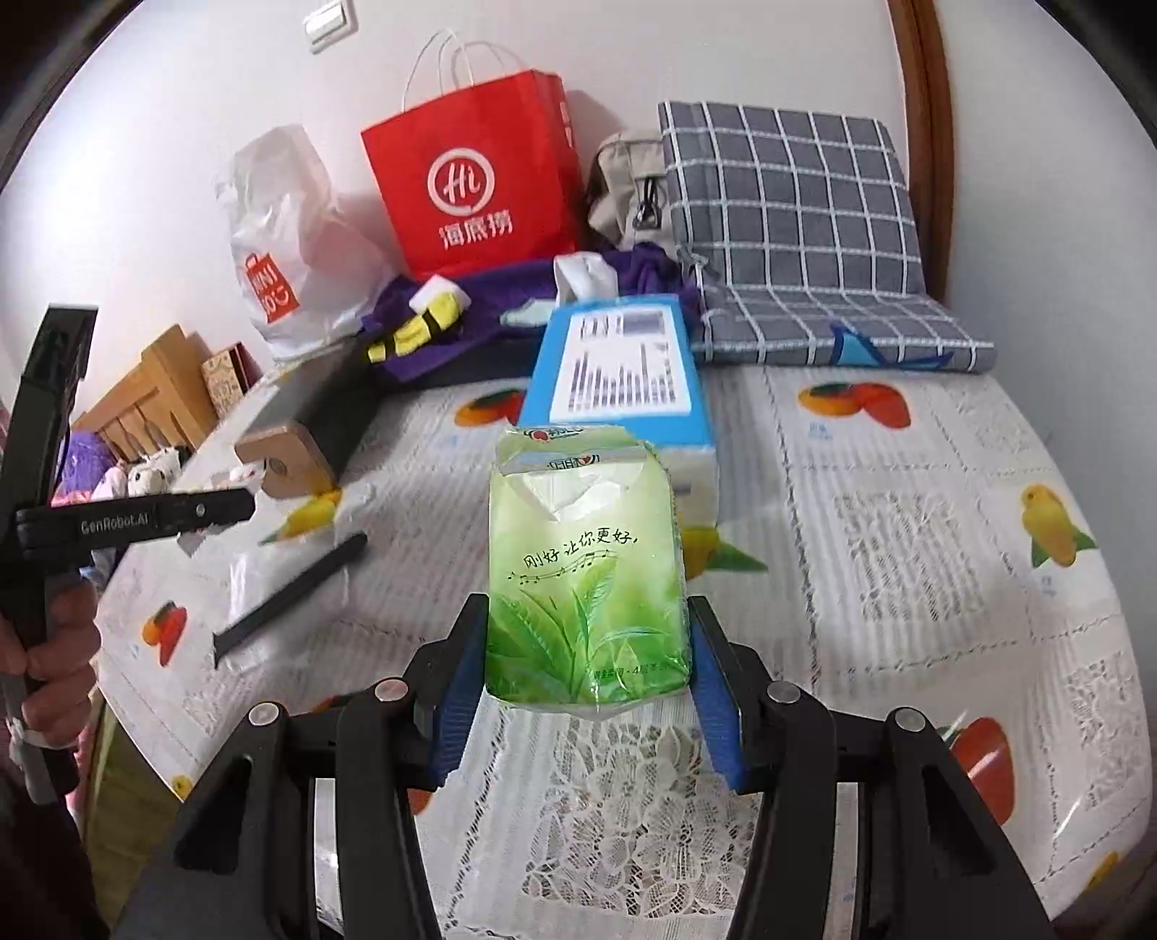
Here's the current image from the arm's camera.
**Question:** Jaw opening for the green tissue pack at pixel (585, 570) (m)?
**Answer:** Around 0.050m.

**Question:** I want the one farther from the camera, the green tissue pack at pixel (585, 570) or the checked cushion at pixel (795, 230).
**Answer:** The checked cushion.

